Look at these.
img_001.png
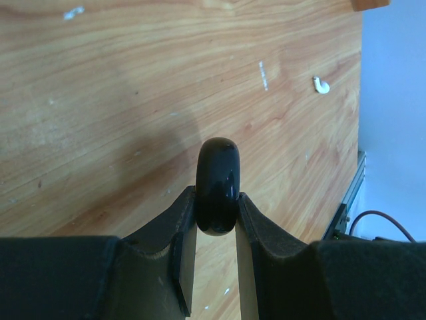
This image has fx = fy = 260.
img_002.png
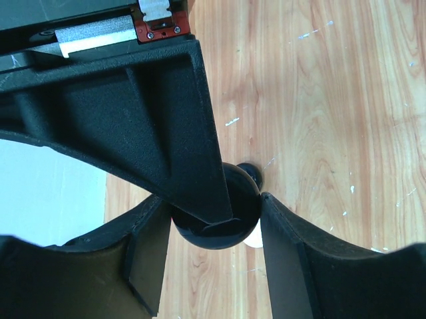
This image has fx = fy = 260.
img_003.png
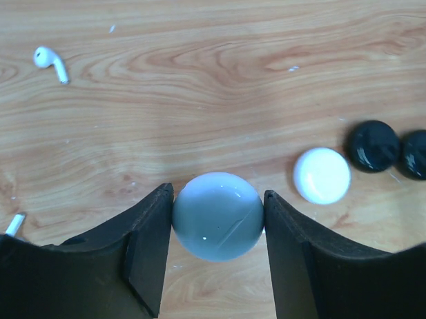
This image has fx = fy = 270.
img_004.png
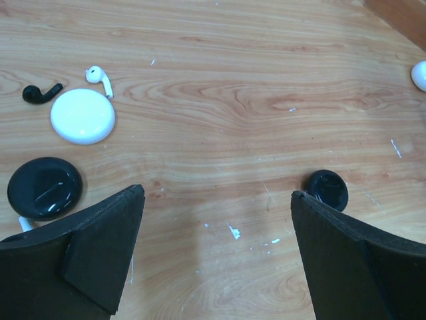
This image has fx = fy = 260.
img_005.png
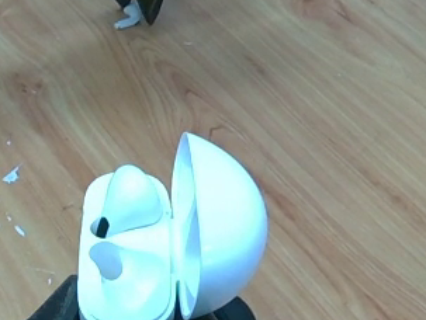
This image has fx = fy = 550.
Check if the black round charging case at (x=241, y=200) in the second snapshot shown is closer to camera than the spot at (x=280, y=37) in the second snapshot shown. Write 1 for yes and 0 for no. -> 1
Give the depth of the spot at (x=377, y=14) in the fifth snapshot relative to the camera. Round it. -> I'd estimate 54 centimeters.
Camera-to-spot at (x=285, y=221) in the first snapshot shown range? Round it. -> Approximately 30 centimeters.
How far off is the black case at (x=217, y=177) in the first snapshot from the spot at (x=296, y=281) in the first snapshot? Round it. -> Somewhere around 7 centimeters.
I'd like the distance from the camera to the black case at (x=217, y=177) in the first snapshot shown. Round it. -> 11 centimeters from the camera.
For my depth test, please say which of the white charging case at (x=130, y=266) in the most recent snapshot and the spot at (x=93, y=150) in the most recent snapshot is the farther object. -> The spot at (x=93, y=150) in the most recent snapshot is further away.
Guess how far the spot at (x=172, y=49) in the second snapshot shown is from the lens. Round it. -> 8 centimeters, roughly.
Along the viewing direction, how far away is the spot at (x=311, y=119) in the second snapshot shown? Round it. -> Close to 30 centimeters.
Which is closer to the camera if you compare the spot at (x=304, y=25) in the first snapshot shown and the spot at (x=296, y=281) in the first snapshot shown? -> The spot at (x=296, y=281) in the first snapshot shown is closest.
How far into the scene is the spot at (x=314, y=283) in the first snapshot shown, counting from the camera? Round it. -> Looks like 4 centimeters.
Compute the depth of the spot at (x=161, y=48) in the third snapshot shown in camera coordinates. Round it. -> About 24 centimeters from the camera.
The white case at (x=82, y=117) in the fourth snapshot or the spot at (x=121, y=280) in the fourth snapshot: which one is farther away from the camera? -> the white case at (x=82, y=117) in the fourth snapshot
